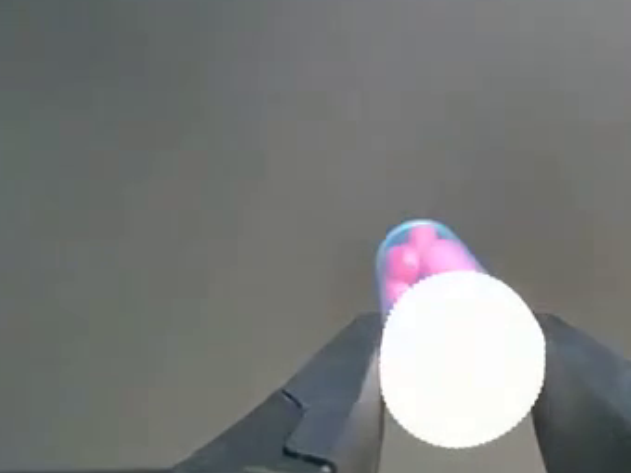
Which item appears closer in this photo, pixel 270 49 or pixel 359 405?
pixel 359 405

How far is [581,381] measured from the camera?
74 millimetres

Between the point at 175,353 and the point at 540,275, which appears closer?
the point at 540,275

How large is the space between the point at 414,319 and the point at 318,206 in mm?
140

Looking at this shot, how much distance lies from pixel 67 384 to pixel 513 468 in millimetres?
173

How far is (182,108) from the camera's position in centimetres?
23.4

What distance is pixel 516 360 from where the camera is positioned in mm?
81

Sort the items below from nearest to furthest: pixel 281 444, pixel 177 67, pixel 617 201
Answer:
pixel 281 444 < pixel 617 201 < pixel 177 67

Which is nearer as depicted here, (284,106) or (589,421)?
(589,421)

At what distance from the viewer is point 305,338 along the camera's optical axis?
0.22m

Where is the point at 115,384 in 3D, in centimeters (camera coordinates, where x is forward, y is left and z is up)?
(24.4, 7.5, -5.7)

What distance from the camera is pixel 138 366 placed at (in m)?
0.24

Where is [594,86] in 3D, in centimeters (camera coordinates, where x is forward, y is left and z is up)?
(19.2, -9.5, 5.1)

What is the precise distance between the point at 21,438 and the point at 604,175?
24.3 centimetres

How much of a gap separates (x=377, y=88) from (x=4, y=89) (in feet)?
0.48

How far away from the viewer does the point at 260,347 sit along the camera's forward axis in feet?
0.75

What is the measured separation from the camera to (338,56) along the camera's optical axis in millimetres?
216

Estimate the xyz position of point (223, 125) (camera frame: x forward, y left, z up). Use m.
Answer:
(0.229, 0.032, 0.041)

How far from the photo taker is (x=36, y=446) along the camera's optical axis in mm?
254

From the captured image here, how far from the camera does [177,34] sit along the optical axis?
23.3 cm

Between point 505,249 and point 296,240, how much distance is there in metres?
0.07

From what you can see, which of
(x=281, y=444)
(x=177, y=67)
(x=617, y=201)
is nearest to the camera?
(x=281, y=444)

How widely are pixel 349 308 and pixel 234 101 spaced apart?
0.09 meters
